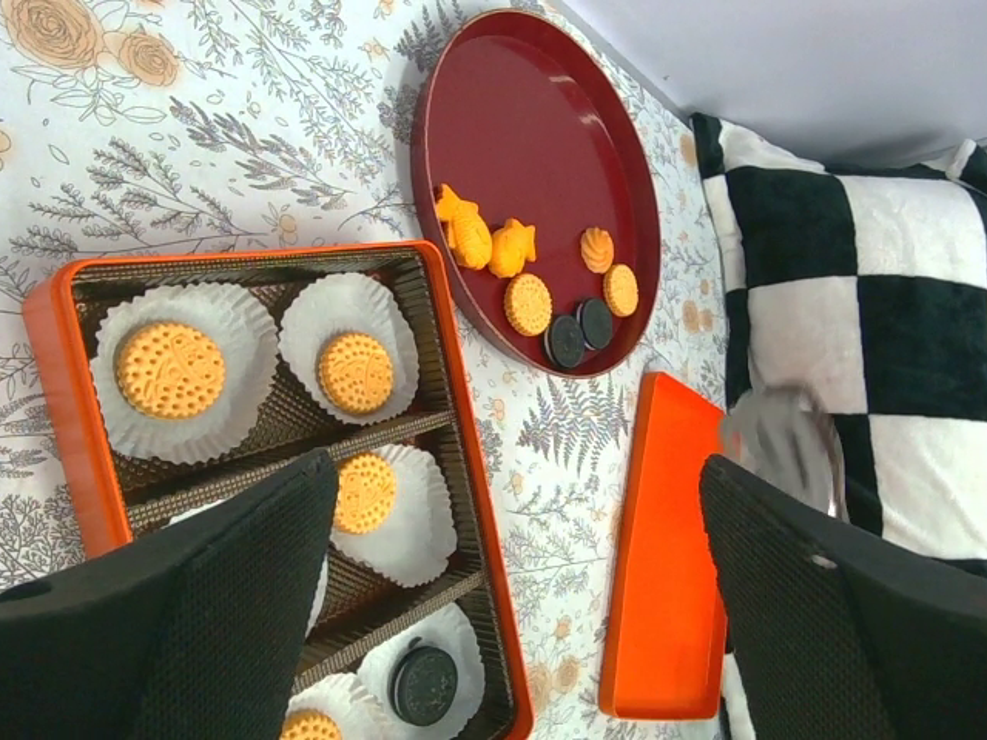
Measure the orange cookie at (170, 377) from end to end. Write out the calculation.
True size: about 4.6 cm
Endpoints: (170, 322), (170, 418)
Size in pixels = 418 - 322 = 96 px
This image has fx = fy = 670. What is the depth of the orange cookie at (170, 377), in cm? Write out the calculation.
Distance = focal length * true size / size in pixels = 670 * 4.6 / 96 = 32.1 cm
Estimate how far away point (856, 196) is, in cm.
75.0
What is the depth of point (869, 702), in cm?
7.6
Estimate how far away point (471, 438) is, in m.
0.409
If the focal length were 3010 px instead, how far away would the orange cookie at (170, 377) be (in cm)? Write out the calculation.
Distance = focal length * true size / size in pixels = 3010 * 4.6 / 96 = 144.2 cm
